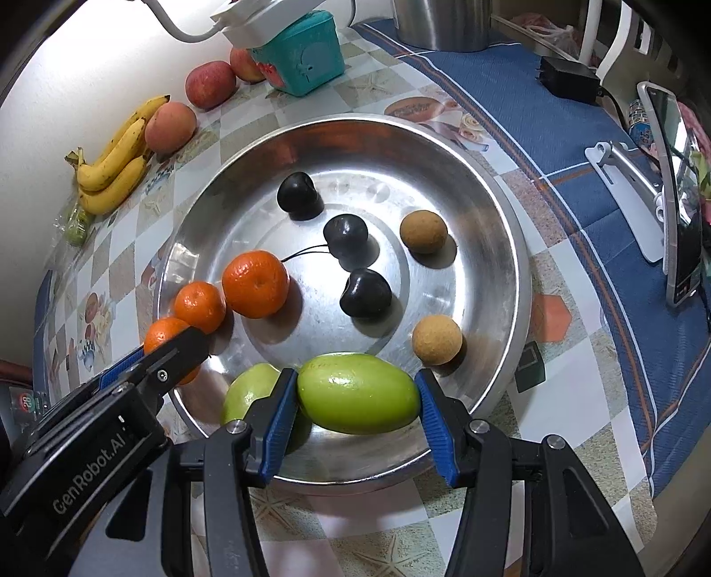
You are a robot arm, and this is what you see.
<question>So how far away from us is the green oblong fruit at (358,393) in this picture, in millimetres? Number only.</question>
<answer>100</answer>
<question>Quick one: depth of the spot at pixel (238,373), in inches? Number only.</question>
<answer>7</answer>
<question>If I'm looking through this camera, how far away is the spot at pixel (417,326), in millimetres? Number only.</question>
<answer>133</answer>
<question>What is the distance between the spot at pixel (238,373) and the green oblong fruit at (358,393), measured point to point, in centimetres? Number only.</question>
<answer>10</answer>
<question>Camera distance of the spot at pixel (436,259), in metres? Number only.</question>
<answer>0.15</answer>
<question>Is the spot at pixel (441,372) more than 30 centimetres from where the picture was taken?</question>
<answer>no</answer>
